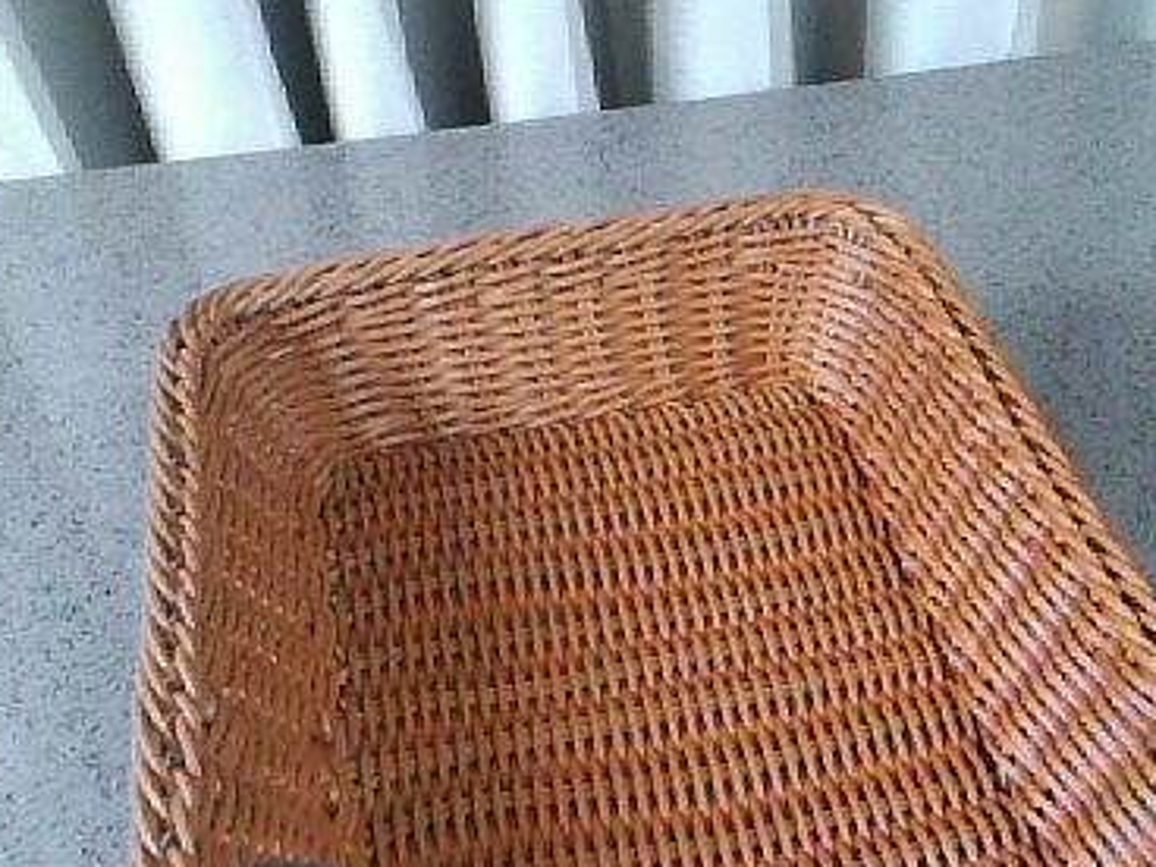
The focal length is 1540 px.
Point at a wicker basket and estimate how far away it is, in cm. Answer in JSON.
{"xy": [642, 595], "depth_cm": 46.2}
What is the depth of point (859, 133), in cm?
70.2
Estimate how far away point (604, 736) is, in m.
0.421
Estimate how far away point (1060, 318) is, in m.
0.594
